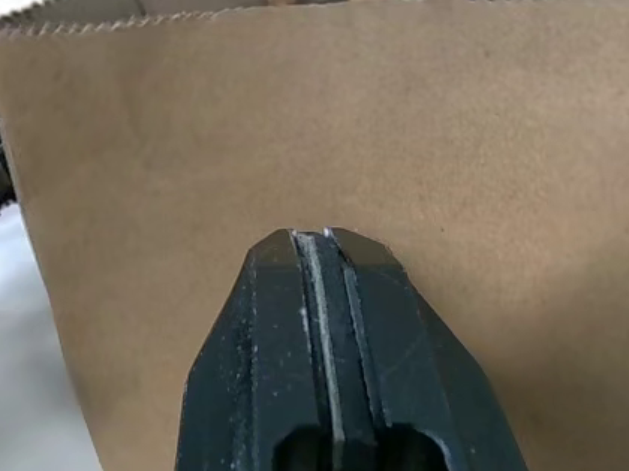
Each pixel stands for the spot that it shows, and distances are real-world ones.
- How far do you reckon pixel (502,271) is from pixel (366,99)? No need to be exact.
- 3 cm
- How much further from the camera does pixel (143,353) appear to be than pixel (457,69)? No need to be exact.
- 3 cm
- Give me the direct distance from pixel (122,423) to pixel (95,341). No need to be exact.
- 2 cm
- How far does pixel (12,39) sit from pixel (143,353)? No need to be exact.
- 7 cm
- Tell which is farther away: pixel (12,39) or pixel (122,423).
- Pixel (122,423)
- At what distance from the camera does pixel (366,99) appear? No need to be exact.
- 9 cm
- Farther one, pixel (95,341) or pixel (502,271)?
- Pixel (95,341)
